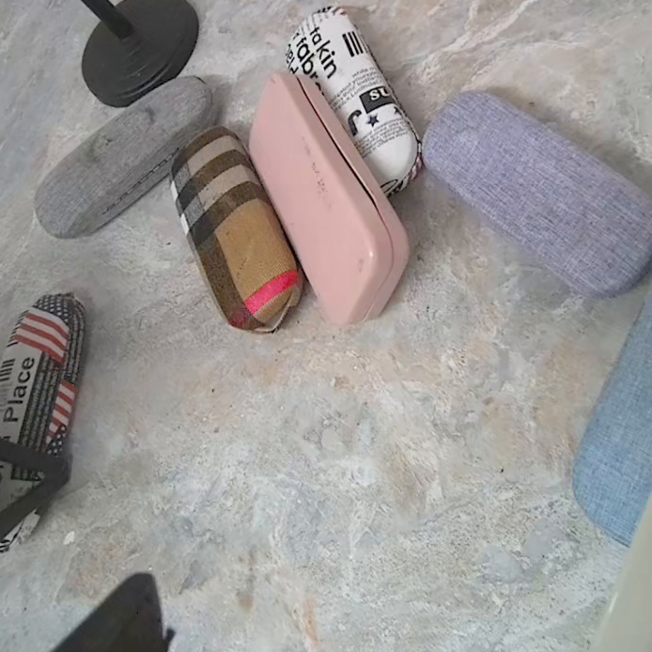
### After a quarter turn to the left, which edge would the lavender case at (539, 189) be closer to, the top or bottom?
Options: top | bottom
top

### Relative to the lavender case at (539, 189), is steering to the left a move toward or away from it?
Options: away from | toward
away from

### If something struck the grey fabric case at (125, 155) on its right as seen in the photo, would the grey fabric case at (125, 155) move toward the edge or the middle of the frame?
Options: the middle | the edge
the edge

